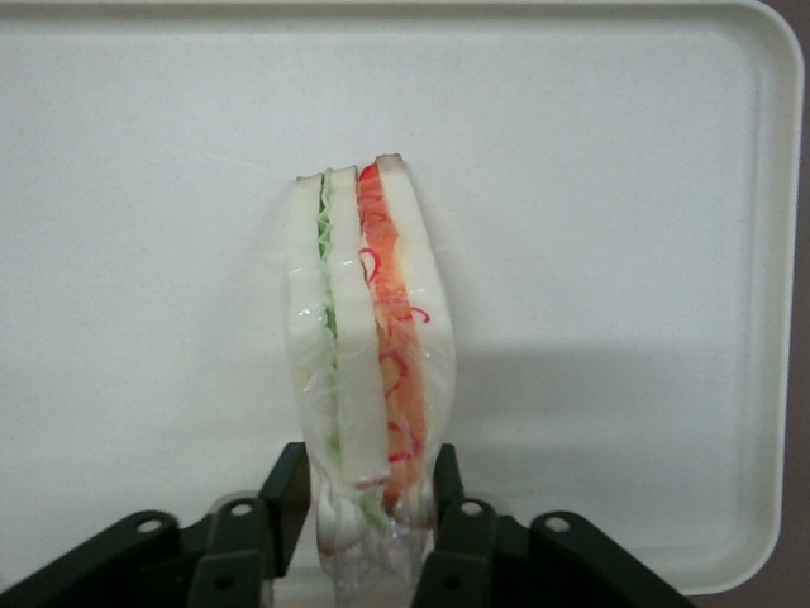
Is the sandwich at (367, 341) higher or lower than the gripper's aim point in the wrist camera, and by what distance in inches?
1.9 in up.
